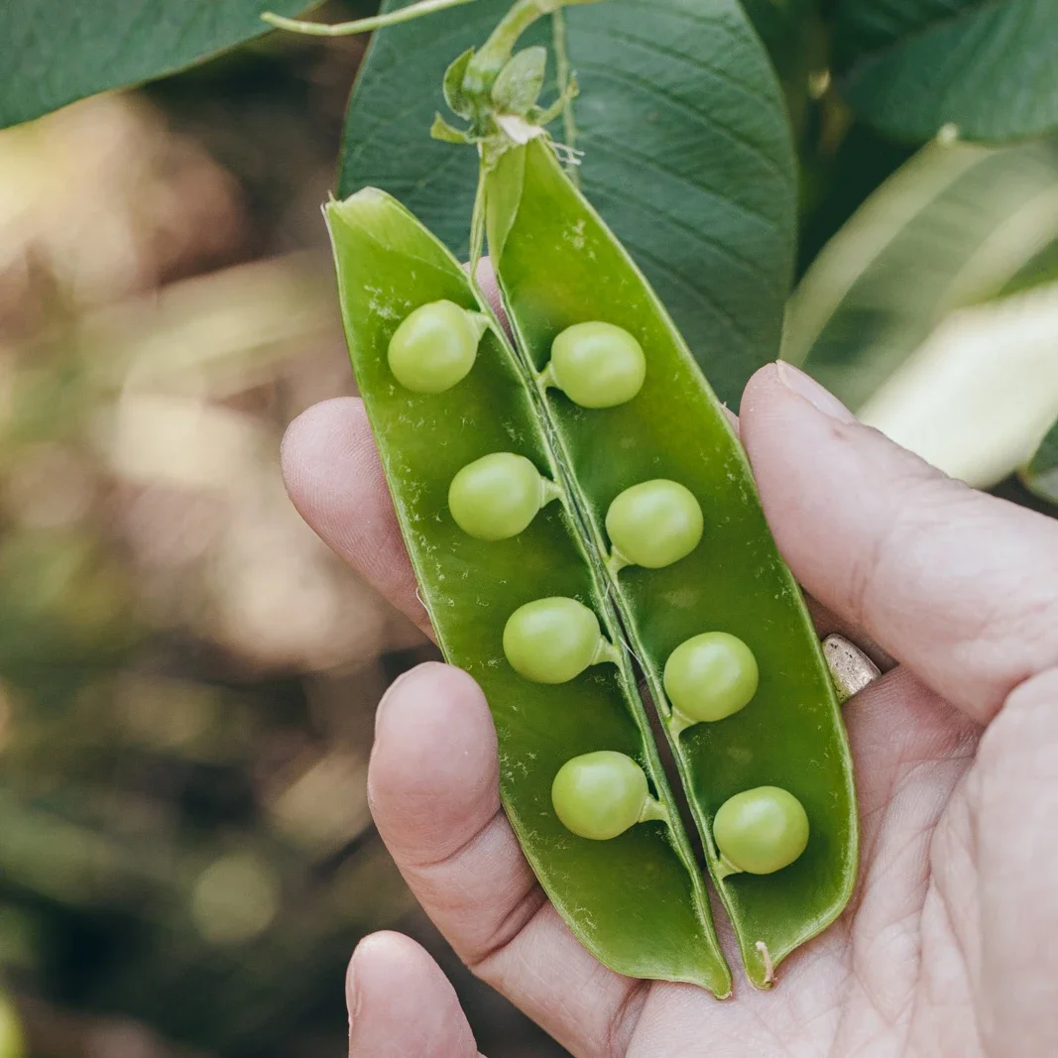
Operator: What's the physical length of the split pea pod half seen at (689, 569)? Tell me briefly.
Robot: About 9.4 centimetres.
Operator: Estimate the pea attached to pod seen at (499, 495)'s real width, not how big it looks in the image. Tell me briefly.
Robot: Probably around 0.9 centimetres.
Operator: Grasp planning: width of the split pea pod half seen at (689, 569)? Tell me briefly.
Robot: 1.9 centimetres, roughly.
